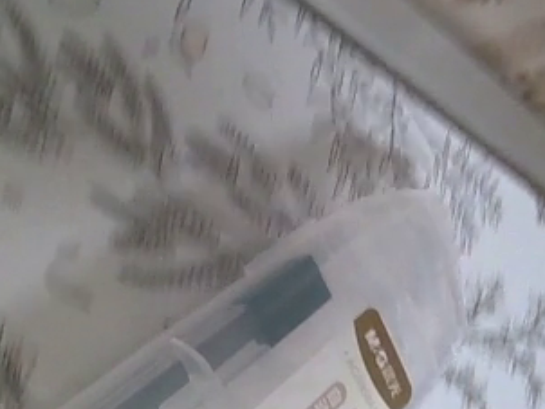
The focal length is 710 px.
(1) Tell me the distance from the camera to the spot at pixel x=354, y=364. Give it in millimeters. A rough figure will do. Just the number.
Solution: 128
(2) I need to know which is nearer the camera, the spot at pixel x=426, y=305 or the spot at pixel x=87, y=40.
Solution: spot at pixel x=87, y=40
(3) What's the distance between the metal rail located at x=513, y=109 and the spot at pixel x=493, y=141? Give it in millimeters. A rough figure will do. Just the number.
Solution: 19
